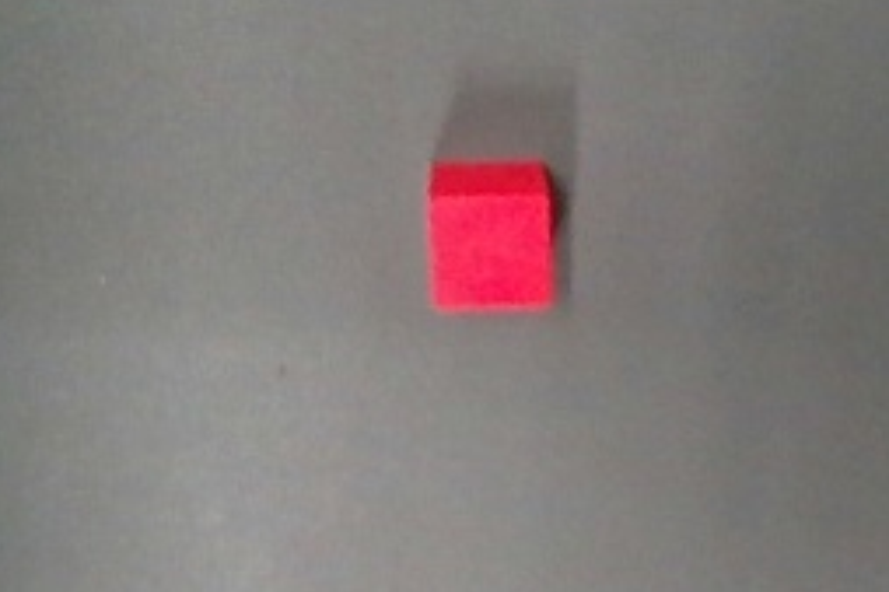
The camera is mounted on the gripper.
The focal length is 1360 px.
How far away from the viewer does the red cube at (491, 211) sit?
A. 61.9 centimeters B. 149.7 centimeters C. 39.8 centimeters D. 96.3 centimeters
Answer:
C.
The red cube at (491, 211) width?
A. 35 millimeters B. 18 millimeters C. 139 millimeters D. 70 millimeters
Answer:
A.
